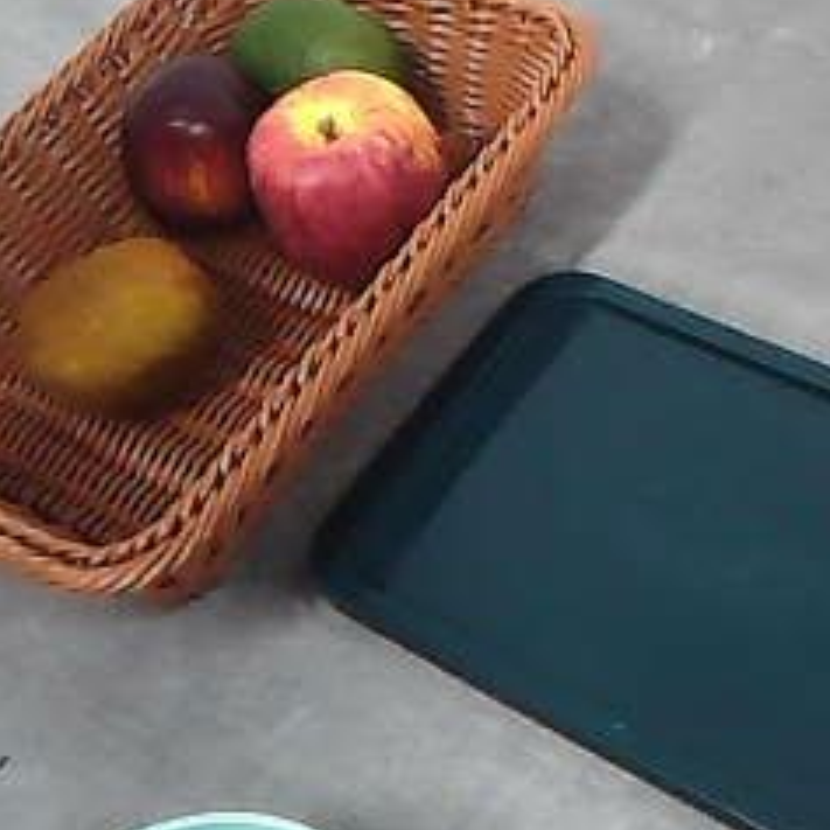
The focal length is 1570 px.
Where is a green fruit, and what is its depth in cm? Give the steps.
Position in the image: (299, 36)
Opposite edges: (232, 47), (389, 34)
Size in the image = sqrt((389 - 232)^2 + (47 - 34)^2) = 158 px
Physical size: about 6.3 cm
Depth = focal length * physical size / size in the image = 1570 * 6.3 / 158 = 62.6 cm
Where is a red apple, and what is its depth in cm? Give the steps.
Position in the image: (344, 159)
Opposite edges: (276, 236), (412, 100)
Size in the image = sqrt((412 - 276)^2 + (236 - 100)^2) = 192 px
Physical size: about 6.9 cm
Depth = focal length * physical size / size in the image = 1570 * 6.9 / 192 = 56.4 cm
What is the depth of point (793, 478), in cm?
52.4
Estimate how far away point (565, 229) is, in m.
0.614
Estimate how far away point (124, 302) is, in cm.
56.1
